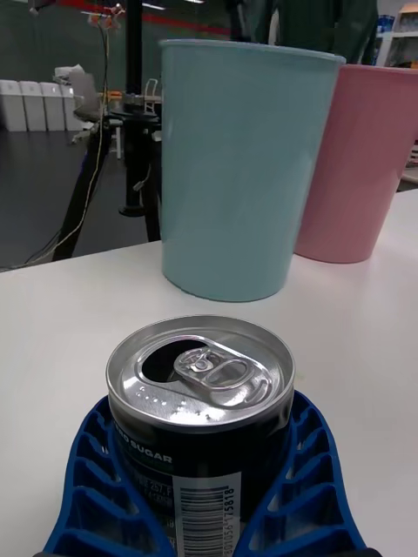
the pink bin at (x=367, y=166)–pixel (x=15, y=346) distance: 39.8 cm.
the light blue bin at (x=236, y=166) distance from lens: 27.8 cm.
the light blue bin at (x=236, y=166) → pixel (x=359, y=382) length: 20.0 cm.
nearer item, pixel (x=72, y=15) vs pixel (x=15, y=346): Pixel (x=15, y=346).
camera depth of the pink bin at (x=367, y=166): 38.5 cm.
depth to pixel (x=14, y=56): 519.8 cm.
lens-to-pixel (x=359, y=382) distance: 27.1 cm.
